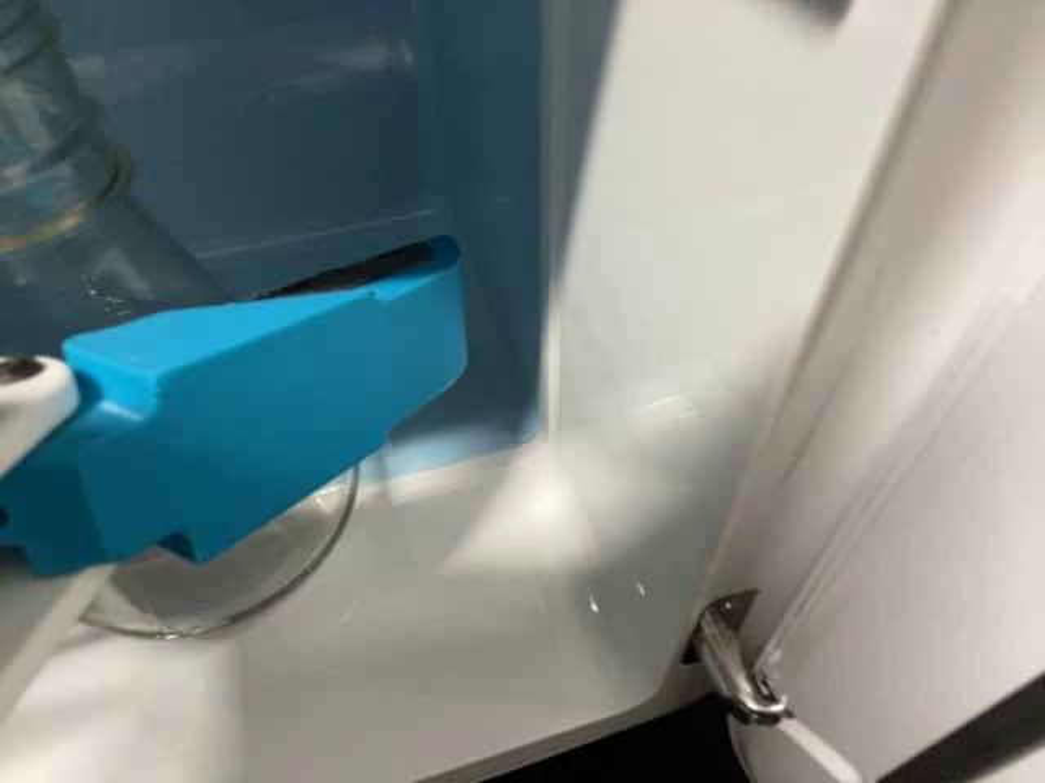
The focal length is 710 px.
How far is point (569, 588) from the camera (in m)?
0.20
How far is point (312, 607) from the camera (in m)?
0.20
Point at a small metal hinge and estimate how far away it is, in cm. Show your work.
Location: (753, 702)
Edges: (718, 598), (752, 723)
Size in pixels = sqrt((752 - 718)^2 + (723 - 598)^2) = 130 px
Actual size ≈ 2.7 cm
Depth = focal length * actual size / size in pixels = 710 * 2.7 / 130 = 14.7 cm
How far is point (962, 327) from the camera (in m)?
0.08
